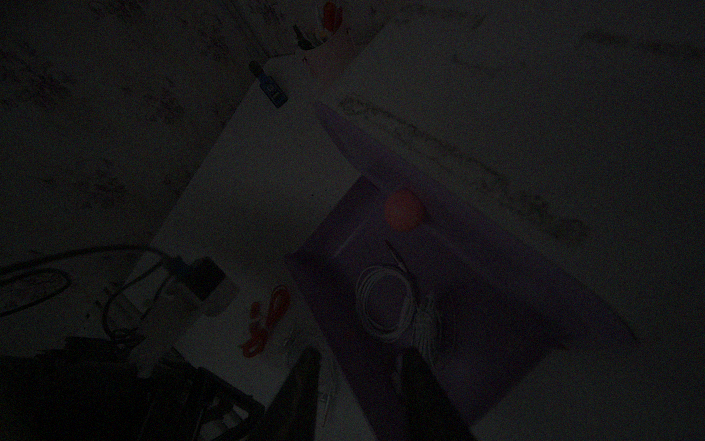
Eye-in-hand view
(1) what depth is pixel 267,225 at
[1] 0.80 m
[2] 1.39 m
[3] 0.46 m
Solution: 3
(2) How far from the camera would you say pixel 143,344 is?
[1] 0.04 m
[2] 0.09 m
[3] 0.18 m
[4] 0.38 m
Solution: 3
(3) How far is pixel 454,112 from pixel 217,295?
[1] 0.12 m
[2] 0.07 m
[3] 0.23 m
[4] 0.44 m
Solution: 3
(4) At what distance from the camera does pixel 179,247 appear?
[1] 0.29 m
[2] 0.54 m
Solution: 2
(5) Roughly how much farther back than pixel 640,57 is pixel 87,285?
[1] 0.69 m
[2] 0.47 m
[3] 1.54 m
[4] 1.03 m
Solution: 2
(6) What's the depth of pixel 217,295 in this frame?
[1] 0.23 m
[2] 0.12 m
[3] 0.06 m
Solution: 1
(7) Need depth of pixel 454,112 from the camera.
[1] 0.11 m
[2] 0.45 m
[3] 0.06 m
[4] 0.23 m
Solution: 1
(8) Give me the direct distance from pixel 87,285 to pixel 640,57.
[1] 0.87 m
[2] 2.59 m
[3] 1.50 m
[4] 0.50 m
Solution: 1
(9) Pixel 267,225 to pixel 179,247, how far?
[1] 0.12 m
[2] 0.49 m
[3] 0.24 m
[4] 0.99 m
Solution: 3
